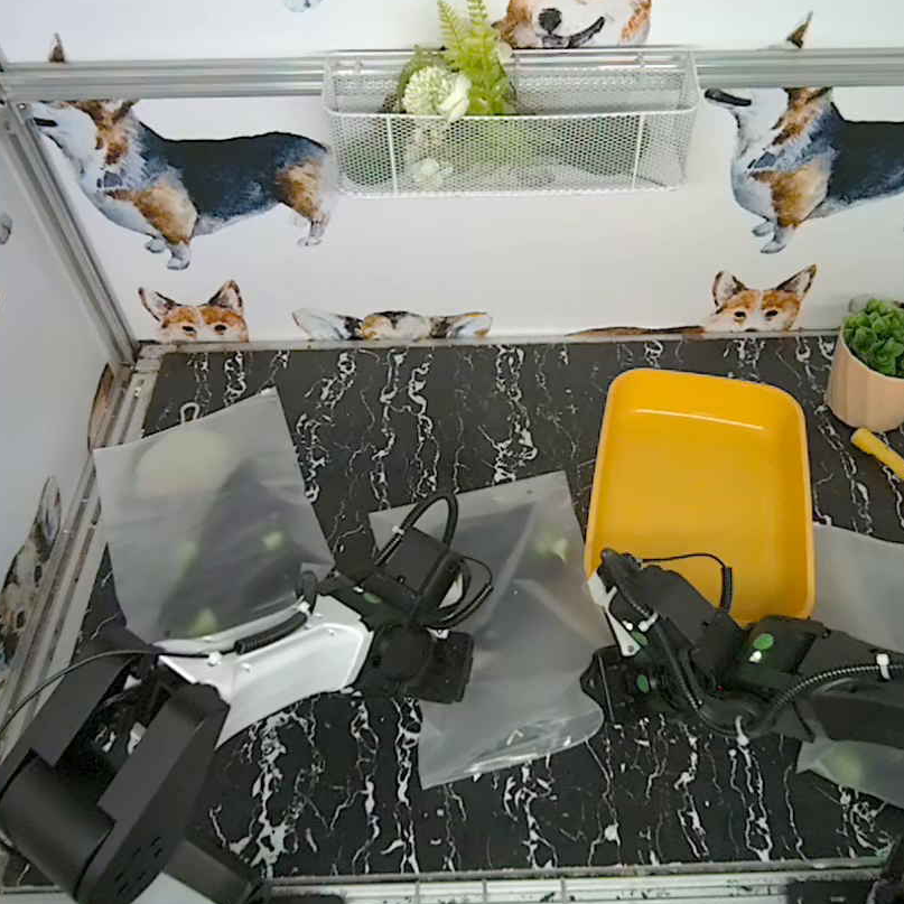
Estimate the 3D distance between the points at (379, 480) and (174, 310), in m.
0.42
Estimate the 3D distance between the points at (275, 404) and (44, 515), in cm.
31.4
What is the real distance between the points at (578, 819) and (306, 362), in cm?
72.5
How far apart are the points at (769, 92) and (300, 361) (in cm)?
72.3
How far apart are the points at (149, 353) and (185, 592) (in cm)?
46.4
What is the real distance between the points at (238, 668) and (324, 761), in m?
0.40
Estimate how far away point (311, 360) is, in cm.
123.4
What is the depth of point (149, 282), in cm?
118.8
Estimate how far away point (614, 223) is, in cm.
113.3
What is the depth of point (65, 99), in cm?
97.2
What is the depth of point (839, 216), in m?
1.13
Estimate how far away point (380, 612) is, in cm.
66.5
